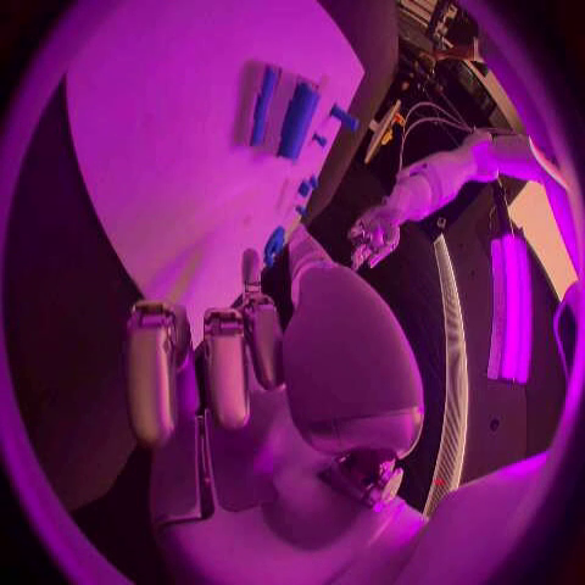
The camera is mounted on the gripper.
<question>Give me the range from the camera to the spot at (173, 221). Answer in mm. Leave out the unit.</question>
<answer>104</answer>
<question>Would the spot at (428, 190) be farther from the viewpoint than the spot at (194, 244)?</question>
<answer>Yes.</answer>
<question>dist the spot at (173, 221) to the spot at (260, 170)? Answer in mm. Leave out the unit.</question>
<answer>104</answer>
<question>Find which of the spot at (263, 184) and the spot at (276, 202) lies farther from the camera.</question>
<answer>spot at (276, 202)</answer>
